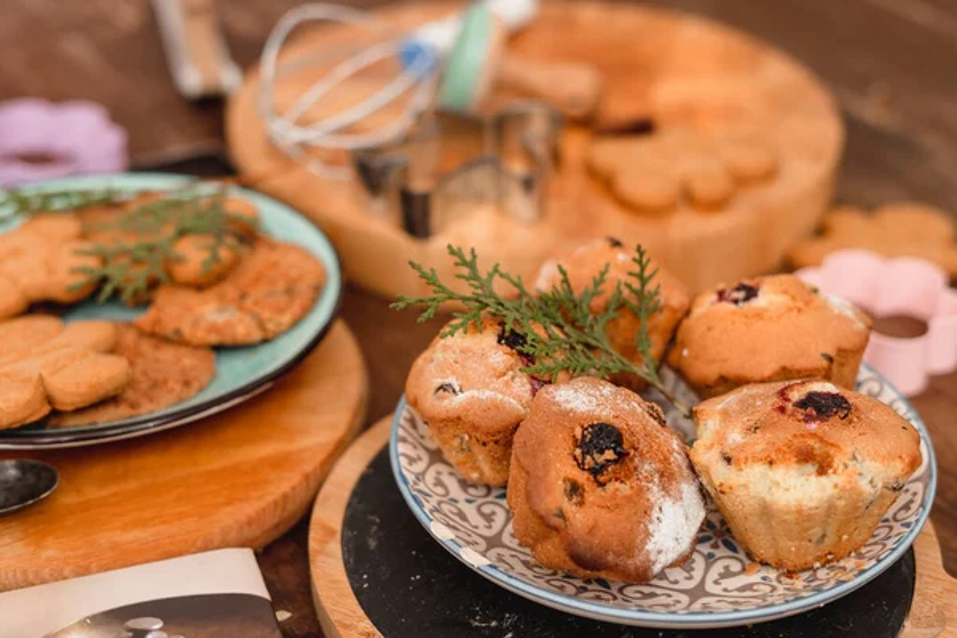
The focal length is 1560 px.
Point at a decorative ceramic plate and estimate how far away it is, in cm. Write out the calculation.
Location: (677, 590)
Edge pixels: (418, 519), (901, 552)
Span in pixels = sqrt((901 - 418)^2 + (552 - 519)^2) = 484 px
Actual span ≈ 16.2 cm
Depth = focal length * actual span / span in pixels = 1560 * 16.2 / 484 = 52.2 cm
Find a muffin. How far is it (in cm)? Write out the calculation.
Location: (803, 468)
Edge pixels: (691, 458), (909, 476)
Span in pixels = sqrt((909 - 691)^2 + (476 - 458)^2) = 219 px
Actual span ≈ 7.1 cm
Depth = focal length * actual span / span in pixels = 1560 * 7.1 / 219 = 50.6 cm
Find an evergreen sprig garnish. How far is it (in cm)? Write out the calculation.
Location: (552, 316)
Edge pixels: (399, 297), (648, 338)
Span in pixels = sqrt((648 - 399)^2 + (338 - 297)^2) = 252 px
Actual span ≈ 9.0 cm
Depth = focal length * actual span / span in pixels = 1560 * 9.0 / 252 = 55.7 cm
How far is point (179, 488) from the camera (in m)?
0.592
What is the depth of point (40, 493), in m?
0.579
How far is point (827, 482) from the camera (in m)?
0.500
